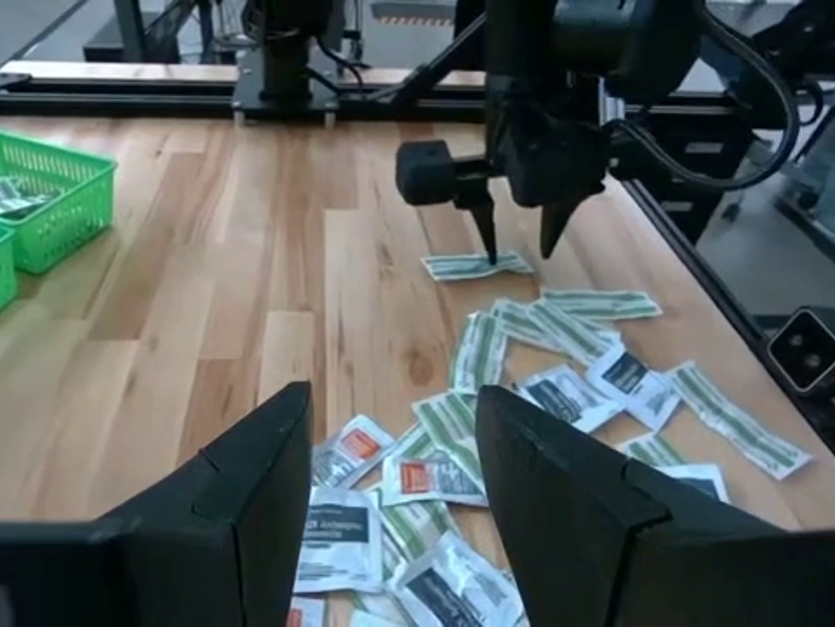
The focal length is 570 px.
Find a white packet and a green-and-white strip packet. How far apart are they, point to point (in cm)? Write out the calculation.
White packet: pixel (340, 554), depth ≈ 29.1 cm
Green-and-white strip packet: pixel (769, 451), depth ≈ 35.0 cm
Gap across the image ≈ 27.1 cm
Depth gap = 35.0 - 29.1 = 5.9 cm
Distance = sqrt(gap across the image^2 + depth gap^2) = sqrt(27.1^2 + 5.9^2) = 27.7 cm
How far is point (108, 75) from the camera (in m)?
0.768
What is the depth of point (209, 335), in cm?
41.1
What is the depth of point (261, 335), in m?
0.413
